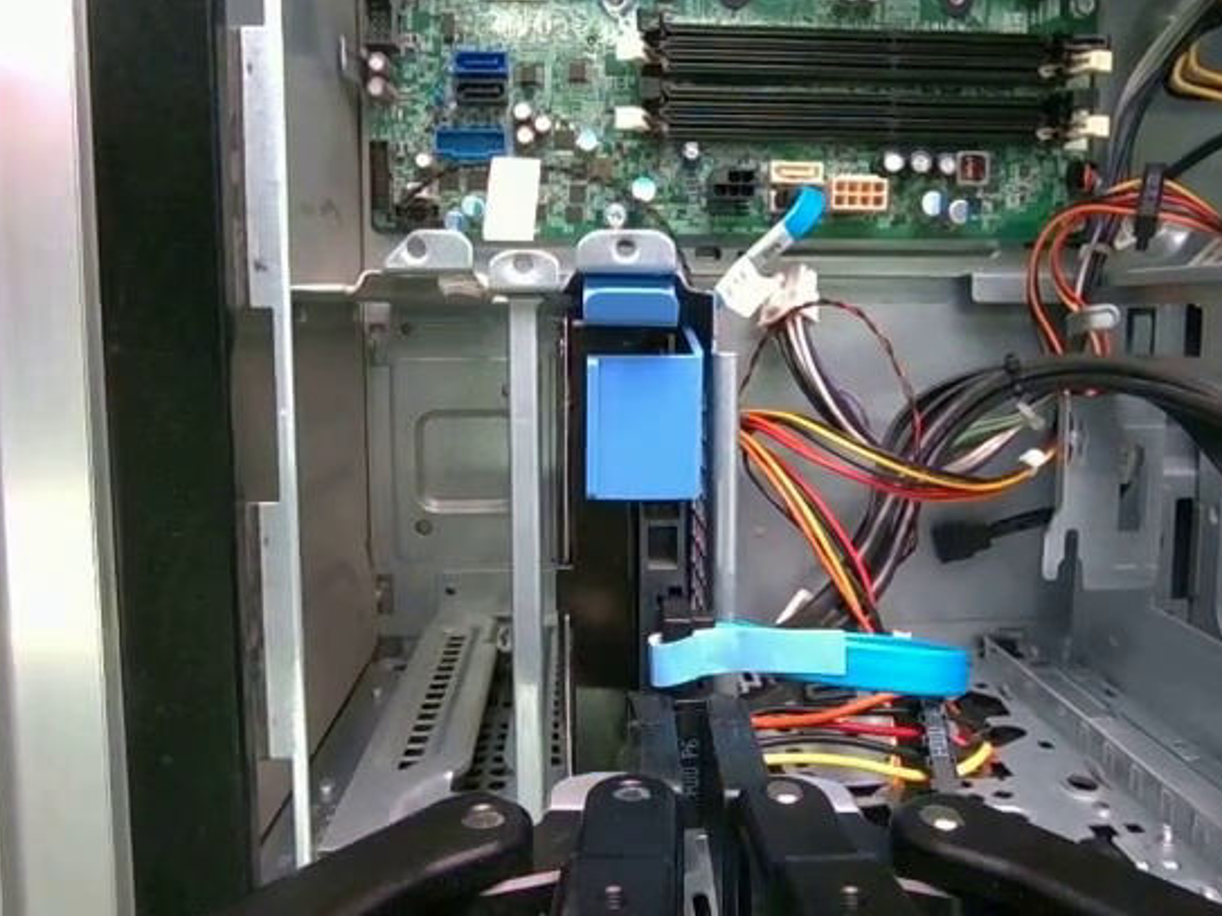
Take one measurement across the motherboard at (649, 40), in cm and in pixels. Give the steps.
True size ≈ 23.5 cm
Endpoints: (361, 40), (1094, 40)
Size in the image = 1094 - 361 = 733 px
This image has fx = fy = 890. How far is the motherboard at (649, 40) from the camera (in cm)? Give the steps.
Distance from the camera = focal length * true size / size in the image = 890 * 23.5 / 733 = 28.5 cm
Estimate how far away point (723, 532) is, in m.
0.17
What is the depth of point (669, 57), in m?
0.28
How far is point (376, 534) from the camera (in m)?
0.31
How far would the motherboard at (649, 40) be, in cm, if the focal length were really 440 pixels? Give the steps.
Distance from the camera = focal length * true size / size in the image = 440 * 23.5 / 733 = 14.1 cm
